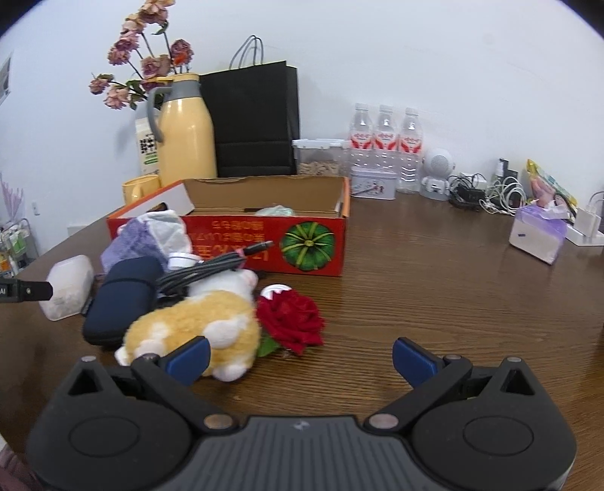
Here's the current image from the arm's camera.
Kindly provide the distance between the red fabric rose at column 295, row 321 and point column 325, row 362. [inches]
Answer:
1.6 inches.
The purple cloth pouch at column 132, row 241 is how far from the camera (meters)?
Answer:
0.305 meters.
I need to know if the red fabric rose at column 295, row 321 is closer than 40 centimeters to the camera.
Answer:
Yes.
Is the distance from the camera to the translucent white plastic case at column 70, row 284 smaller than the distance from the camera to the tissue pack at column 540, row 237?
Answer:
Yes.
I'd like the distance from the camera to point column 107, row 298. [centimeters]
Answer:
22.4 centimeters.
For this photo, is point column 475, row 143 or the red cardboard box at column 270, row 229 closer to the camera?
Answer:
The red cardboard box at column 270, row 229.
